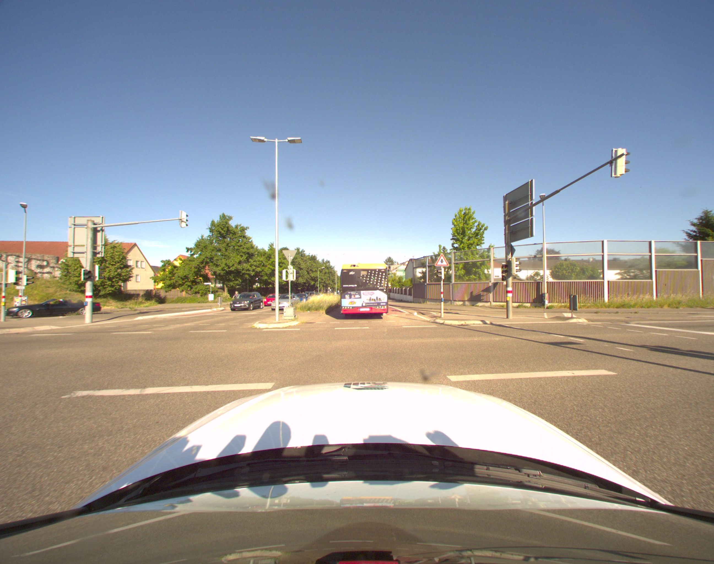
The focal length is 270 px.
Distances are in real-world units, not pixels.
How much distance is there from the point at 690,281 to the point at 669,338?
21.2 m

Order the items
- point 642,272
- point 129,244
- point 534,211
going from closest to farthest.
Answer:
point 534,211 < point 642,272 < point 129,244

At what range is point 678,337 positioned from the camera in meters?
8.20

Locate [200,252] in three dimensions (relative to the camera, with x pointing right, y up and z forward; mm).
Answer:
(-23976, 4147, 39760)

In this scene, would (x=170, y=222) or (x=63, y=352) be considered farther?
(x=170, y=222)

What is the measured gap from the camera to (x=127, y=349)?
7.80 metres

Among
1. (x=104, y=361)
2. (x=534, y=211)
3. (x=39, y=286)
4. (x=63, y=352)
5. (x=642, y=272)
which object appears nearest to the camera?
(x=104, y=361)

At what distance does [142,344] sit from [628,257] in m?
30.6

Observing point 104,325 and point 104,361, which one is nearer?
point 104,361

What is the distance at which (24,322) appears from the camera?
16.7 meters

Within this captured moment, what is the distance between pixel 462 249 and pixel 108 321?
29.8 meters

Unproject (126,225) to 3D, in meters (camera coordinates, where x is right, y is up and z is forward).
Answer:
(-12.85, 2.98, 14.60)

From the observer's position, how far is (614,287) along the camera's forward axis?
2044cm

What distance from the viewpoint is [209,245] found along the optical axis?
41.3 m

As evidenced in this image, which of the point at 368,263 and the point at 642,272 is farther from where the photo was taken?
the point at 642,272

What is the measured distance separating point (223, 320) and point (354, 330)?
9924 mm

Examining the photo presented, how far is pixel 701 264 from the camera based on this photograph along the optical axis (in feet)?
69.5

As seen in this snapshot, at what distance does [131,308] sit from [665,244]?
49.1 meters

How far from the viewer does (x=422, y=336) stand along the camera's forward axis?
8.96 metres

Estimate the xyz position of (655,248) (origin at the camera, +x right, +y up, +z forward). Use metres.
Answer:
(22.96, 2.45, 20.89)

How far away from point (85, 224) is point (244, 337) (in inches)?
542

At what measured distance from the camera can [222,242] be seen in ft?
133

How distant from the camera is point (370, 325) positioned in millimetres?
12156
